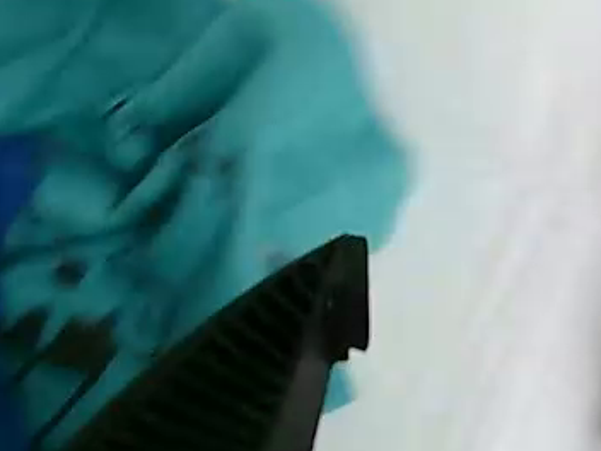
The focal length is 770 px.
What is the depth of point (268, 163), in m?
0.217
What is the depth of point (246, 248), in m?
0.217
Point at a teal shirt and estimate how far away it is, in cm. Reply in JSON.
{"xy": [186, 154], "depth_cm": 22.5}
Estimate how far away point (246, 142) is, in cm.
21.3
